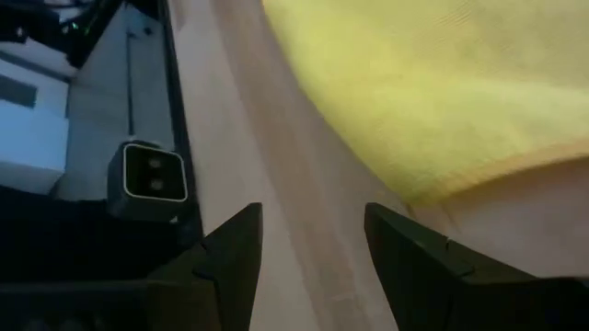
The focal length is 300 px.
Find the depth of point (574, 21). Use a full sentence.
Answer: Looking through the camera, point (574, 21) is about 10.8 centimeters away.
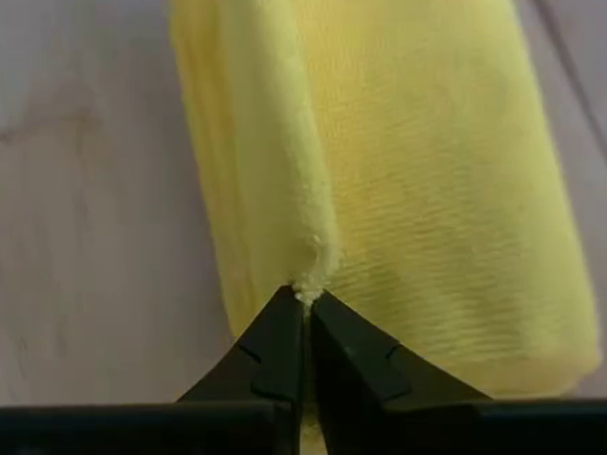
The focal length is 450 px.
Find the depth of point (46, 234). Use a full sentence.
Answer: Looking through the camera, point (46, 234) is about 13.0 centimeters away.
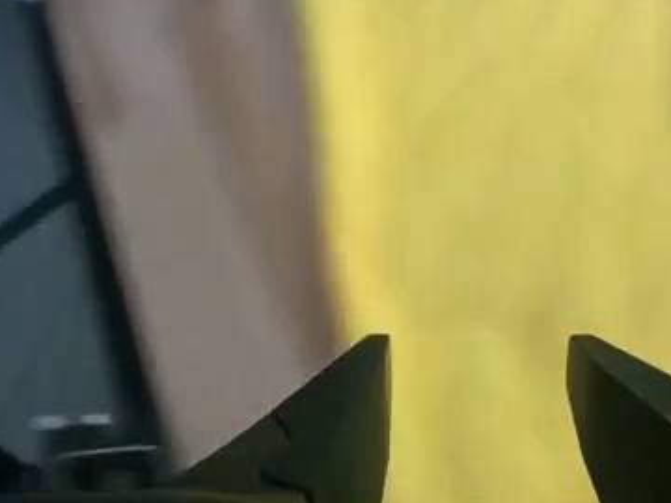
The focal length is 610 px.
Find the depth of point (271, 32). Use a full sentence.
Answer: Looking through the camera, point (271, 32) is about 29.6 centimeters away.
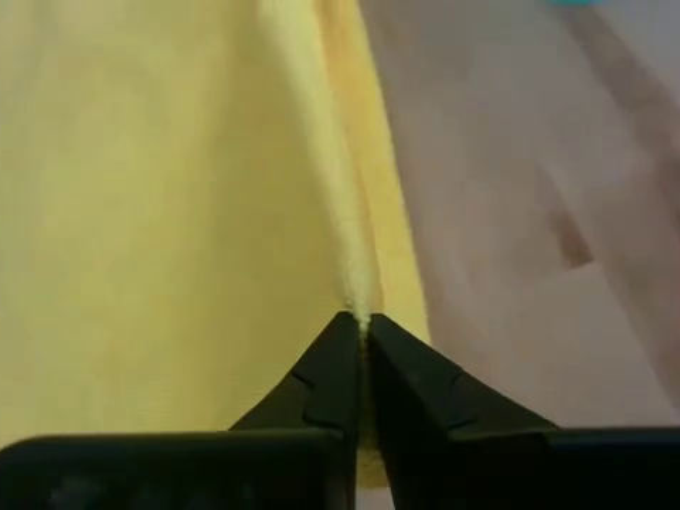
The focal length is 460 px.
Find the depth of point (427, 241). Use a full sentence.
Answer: Looking through the camera, point (427, 241) is about 18.6 centimeters away.
